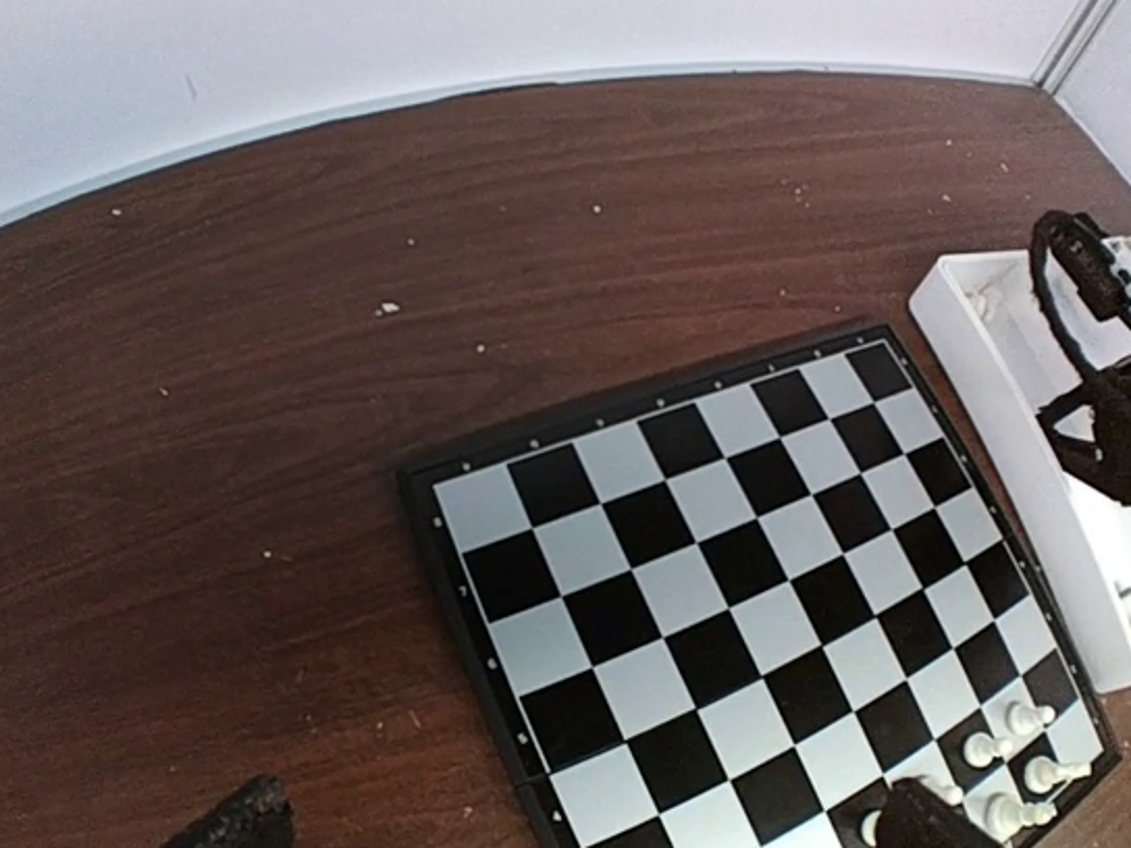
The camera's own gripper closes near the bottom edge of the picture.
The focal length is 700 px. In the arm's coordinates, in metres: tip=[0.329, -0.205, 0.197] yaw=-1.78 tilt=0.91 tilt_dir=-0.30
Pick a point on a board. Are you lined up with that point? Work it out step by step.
Board: at (739, 589)
Spot straight below the gripper: (536, 812)
Error right in the image ≈ 0.084 m
Error up in the image ≈ 0.092 m
Image right, in the arm's axes = (cos(yaw), sin(yaw)) = (cos(-1.78), sin(-1.78)) = (-0.208, -0.978)
Image up, in the arm's axes = (-sin(yaw), cos(yaw)) = (0.978, -0.208)
Move = error right * image right + error up * image up = 0.084 * (-0.208, -0.978) + 0.092 * (0.978, -0.208) = (0.073, -0.101) m
Goal = tip + move = (0.329, -0.205) + (0.073, -0.101) = (0.402, -0.306) m
Length of the move = sqrt(0.073^2 + (-0.101)^2) = 0.125 m
Lined up (within 0.02 m)? 0.125 >= 0.02, so no
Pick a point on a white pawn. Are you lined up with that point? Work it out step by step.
White pawn: at (980, 747)
Spot straight below the gripper: (536, 812)
Error right in the image ≈ 0.199 m
Error up in the image ≈ 0.015 m
Image right, in the arm's axes = (cos(yaw), sin(yaw)) = (cos(-1.78), sin(-1.78)) = (-0.208, -0.978)
Image up, in the arm's axes = (-sin(yaw), cos(yaw)) = (0.978, -0.208)
Move = error right * image right + error up * image up = 0.199 * (-0.208, -0.978) + 0.015 * (0.978, -0.208) = (-0.027, -0.198) m
Goal = tip + move = (0.329, -0.205) + (-0.027, -0.198) = (0.302, -0.403) m
Length of the move = sqrt((-0.027)^2 + (-0.198)^2) = 0.200 m
Lined up (within 0.02 m)? 0.200 >= 0.02, so no
